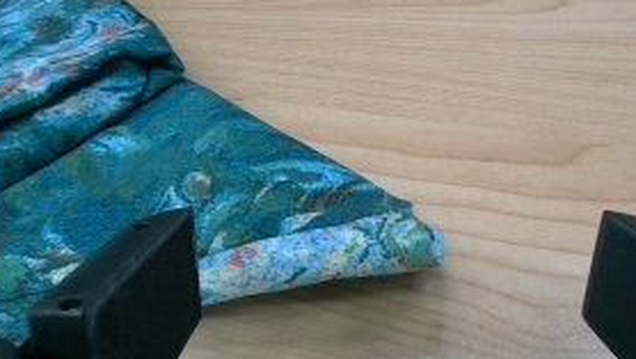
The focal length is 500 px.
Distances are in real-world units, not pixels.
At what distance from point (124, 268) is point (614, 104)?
171mm

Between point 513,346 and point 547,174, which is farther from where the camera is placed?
point 547,174

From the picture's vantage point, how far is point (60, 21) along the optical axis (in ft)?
0.68

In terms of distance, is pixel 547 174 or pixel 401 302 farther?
pixel 547 174

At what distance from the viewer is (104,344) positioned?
0.06 metres

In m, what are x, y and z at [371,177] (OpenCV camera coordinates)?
(0.018, -0.001, 0.167)

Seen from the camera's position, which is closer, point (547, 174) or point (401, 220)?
point (401, 220)

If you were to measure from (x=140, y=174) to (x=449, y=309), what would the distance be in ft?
0.32

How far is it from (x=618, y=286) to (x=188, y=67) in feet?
0.67

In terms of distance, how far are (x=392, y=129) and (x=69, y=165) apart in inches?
4.27

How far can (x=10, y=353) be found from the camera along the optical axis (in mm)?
62

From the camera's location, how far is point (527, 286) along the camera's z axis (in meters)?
0.13

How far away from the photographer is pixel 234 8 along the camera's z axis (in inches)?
10.77

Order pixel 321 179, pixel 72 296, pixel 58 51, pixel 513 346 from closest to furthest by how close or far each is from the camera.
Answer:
1. pixel 72 296
2. pixel 513 346
3. pixel 321 179
4. pixel 58 51

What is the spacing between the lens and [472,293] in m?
0.13

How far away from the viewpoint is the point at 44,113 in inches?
6.81

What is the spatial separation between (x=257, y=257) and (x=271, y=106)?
0.10 metres

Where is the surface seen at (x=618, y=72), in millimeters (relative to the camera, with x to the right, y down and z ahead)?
(114, -41, 185)

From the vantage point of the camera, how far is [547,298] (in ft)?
0.41

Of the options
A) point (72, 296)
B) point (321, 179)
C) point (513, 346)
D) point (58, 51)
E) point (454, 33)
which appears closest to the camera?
point (72, 296)

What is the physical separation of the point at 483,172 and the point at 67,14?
6.84 inches

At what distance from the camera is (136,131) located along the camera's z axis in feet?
0.55

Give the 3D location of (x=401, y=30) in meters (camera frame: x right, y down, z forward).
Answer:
(0.038, -0.067, 0.230)
